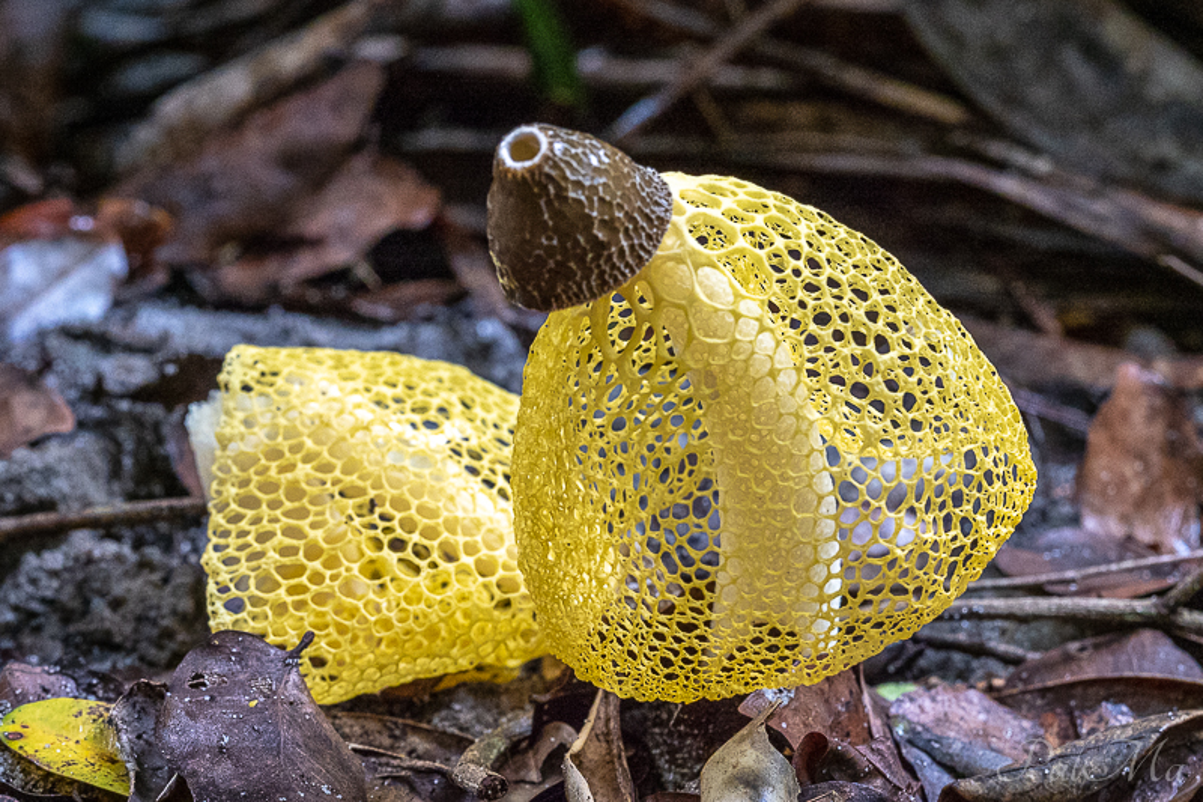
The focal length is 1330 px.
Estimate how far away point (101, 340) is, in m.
0.39
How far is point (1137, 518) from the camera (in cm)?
32.6
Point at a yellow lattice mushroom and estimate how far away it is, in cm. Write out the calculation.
Pixel: (733, 428)
Edge pixels: (512, 134), (895, 640)
Size in pixels = √((895 − 512)² + (640 − 134)²) = 635 px
True size ≈ 11.2 cm
Distance from the camera = focal length × true size / size in pixels = 1330 × 11.2 / 635 = 23.5 cm
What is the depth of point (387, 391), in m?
0.29
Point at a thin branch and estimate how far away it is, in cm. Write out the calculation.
Pixel: (976, 646)
Edge pixels: (913, 635), (1038, 656)
Size in pixels = √((1038 − 913)² + (656 − 635)²) = 127 px
True size ≈ 2.7 cm
Distance from the camera = focal length × true size / size in pixels = 1330 × 2.7 / 127 = 28.3 cm
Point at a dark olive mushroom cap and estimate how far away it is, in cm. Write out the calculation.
Pixel: (570, 217)
Edge pixels: (489, 197), (662, 238)
Size in pixels = √((662 − 489)² + (238 − 197)²) = 178 px
True size ≈ 2.7 cm
Distance from the camera = focal length × true size / size in pixels = 1330 × 2.7 / 178 = 20.2 cm
